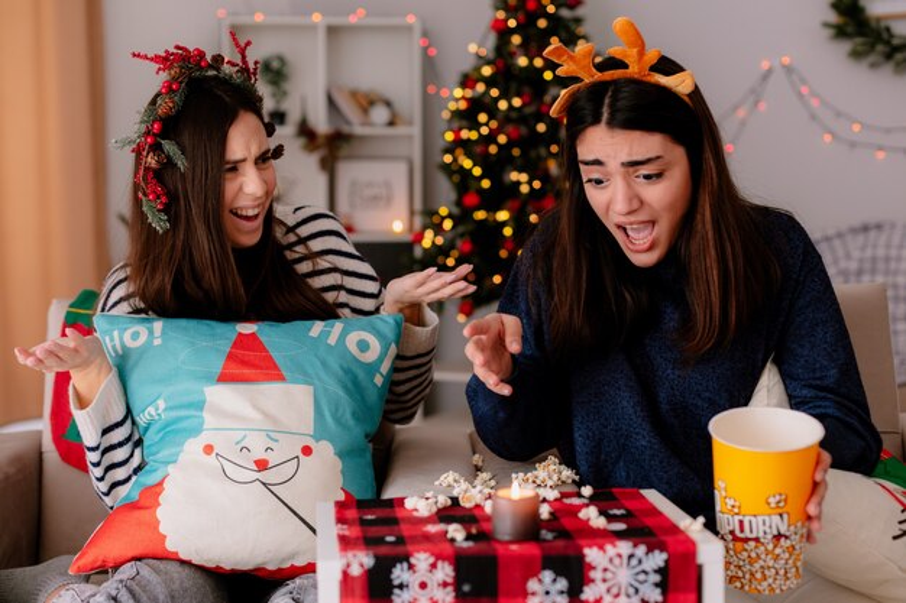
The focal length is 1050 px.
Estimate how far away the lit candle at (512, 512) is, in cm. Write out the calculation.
Edges: (515, 482), (515, 541)
True size ≈ 5.9 cm
Apparent size = 541 - 482 = 59 px
Distance from the camera = focal length × true size / apparent size = 1050 × 5.9 / 59 = 105.0 cm
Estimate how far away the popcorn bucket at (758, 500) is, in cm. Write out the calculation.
Edges: (771, 407), (742, 591)
True size ≈ 19.9 cm
Apparent size = √((771 - 742)² + (591 - 407)²) = 186 px
Distance from the camera = focal length × true size / apparent size = 1050 × 19.9 / 186 = 112.3 cm
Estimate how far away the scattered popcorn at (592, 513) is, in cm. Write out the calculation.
Edges: (578, 513), (604, 517)
True size ≈ 2.8 cm
Apparent size = √((604 - 578)² + (517 - 513)²) = 26 px
Distance from the camera = focal length × true size / apparent size = 1050 × 2.8 / 26 = 113.1 cm
